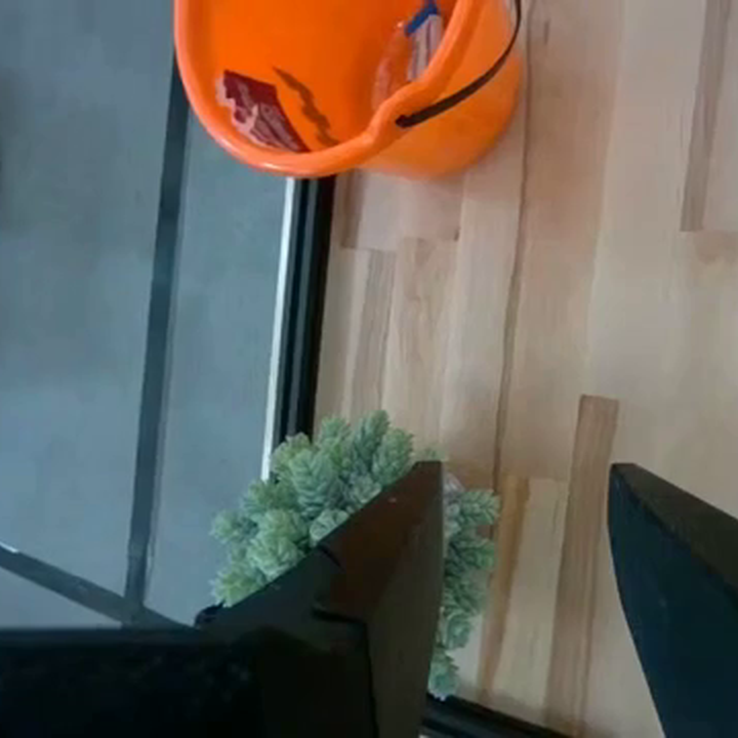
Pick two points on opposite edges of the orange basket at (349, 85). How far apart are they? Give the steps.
Actual size ≈ 17.2 cm
Opposite edges: (185, 89), (517, 89)
Size in the image = 517 − 185 = 332 px
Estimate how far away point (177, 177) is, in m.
1.646
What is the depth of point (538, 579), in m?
0.397
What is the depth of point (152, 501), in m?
1.705
